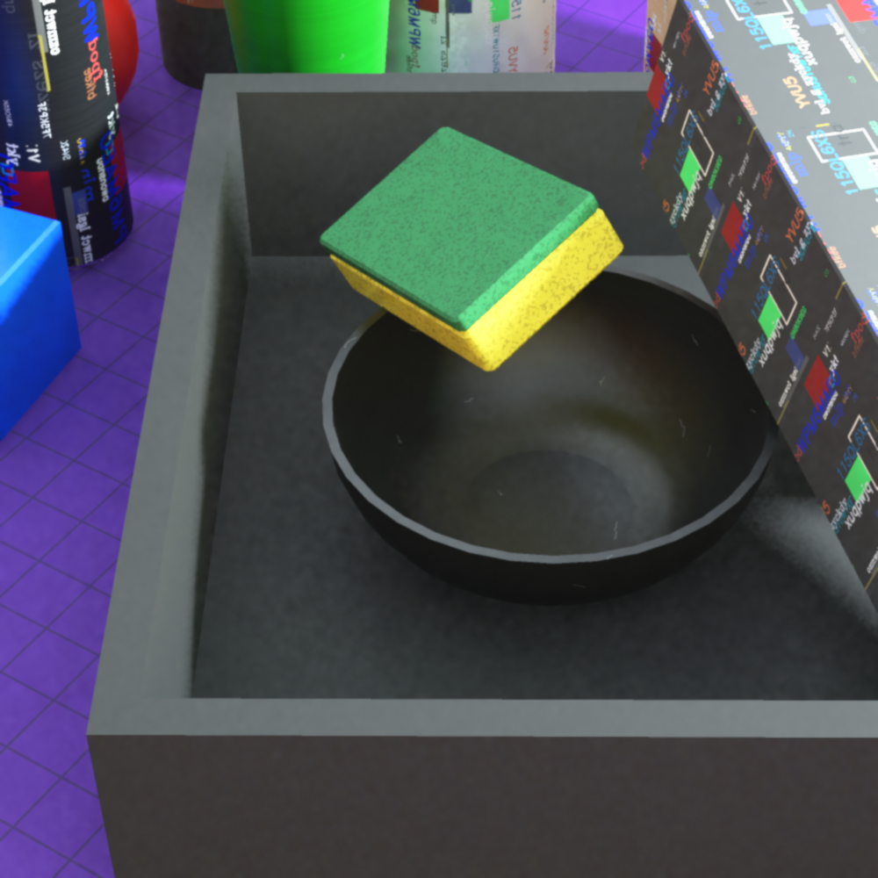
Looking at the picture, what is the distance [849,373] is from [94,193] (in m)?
0.31

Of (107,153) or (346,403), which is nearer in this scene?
(346,403)

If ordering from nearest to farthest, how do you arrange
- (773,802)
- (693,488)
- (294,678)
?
1. (773,802)
2. (294,678)
3. (693,488)

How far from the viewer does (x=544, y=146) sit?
0.76m

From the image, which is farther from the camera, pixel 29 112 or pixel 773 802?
pixel 29 112

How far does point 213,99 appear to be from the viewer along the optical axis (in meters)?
0.74

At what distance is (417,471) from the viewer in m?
0.69

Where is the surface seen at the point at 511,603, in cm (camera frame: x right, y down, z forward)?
(2.2, 5.1, 65.9)

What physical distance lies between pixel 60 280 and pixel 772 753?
1.051 feet

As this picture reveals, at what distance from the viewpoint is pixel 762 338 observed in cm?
63.3

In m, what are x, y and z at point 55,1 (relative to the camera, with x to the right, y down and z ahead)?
(-0.129, -0.147, 0.714)

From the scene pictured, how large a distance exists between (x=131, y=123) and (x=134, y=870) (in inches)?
15.12

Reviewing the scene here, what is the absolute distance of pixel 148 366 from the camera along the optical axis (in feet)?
2.46

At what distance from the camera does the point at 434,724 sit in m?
0.53

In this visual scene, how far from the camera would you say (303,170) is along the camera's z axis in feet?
2.51

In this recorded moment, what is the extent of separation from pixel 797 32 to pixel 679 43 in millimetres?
36

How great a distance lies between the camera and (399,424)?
694 mm
